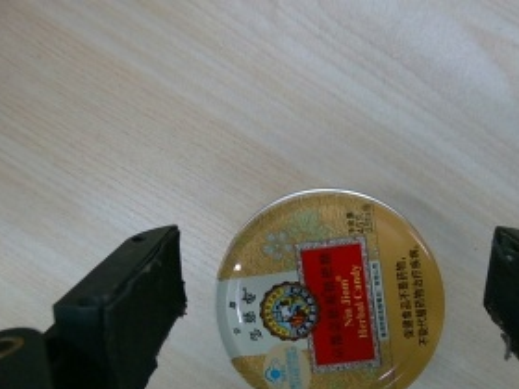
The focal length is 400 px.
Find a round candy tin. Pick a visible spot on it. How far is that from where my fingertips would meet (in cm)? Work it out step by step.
Where the fingertips would meet: at (329, 245), depth: about 11.2 cm
Round candy tin: at (329, 289), depth: about 12.0 cm
Ahead = object depth - fingertip depth = 12.0 - 11.2 = 0.8 cm
Right of the fingertips: about 0.0 cm
Down from the fingertips: about 1.4 cm
Distance = sqrt(ahead^2 + right^2 + down^2) = sqrt(0.8^2 + 0.0^2 + 1.4^2) = 1.6 cm
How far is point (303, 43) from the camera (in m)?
0.14
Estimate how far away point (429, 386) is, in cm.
14.7
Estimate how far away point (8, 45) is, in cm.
14.3
